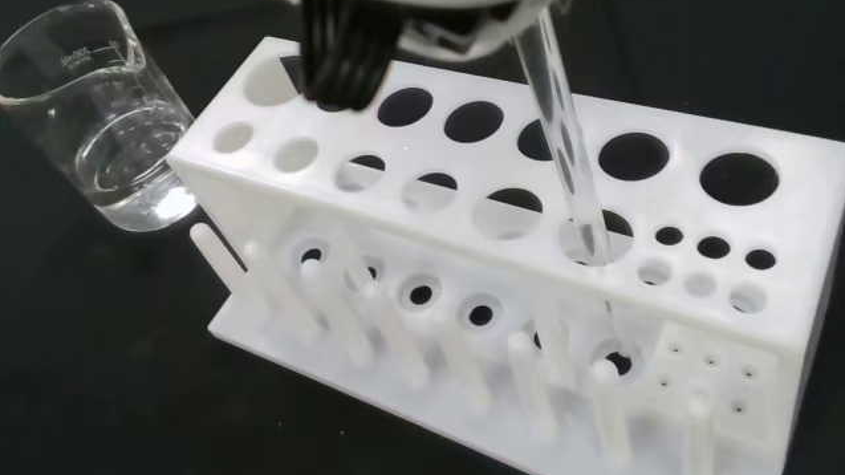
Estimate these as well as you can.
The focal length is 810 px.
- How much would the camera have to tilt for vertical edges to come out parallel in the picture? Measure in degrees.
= 52
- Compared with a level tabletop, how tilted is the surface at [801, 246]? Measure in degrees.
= 1
